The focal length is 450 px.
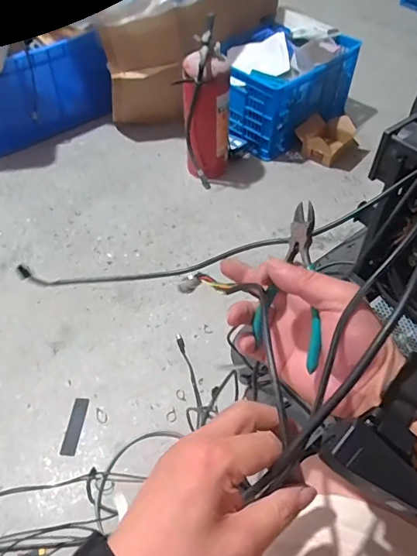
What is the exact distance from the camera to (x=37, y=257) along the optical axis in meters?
1.243

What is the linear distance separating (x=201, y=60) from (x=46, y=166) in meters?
0.650

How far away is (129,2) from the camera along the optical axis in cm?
128.4

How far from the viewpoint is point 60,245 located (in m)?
1.265

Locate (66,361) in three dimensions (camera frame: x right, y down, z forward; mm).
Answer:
(-334, 196, 1049)

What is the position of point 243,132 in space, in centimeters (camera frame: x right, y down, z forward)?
(11.6, -48.0, 146.6)

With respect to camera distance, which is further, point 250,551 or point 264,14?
point 264,14

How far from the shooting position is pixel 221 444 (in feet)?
0.944

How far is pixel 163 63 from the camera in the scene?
4.770 feet

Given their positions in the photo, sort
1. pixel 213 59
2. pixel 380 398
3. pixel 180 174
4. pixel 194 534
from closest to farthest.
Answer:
pixel 194 534 → pixel 380 398 → pixel 213 59 → pixel 180 174

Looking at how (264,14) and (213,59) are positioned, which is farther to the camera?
(264,14)

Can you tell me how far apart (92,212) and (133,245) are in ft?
0.655

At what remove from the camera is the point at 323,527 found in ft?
1.254

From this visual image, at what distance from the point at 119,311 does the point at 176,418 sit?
325mm

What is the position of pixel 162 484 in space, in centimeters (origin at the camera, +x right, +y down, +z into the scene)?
(-2.9, 12.9, 28.0)

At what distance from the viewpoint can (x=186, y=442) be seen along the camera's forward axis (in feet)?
0.970

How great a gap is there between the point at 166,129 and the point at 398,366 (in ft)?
4.738

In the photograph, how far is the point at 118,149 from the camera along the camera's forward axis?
5.105 ft

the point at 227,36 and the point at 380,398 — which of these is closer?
the point at 380,398

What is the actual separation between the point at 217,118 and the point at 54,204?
0.558 m

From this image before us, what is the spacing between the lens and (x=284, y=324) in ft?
1.246

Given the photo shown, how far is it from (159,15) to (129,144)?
0.421 metres

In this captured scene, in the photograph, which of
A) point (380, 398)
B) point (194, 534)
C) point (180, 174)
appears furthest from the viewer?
point (180, 174)
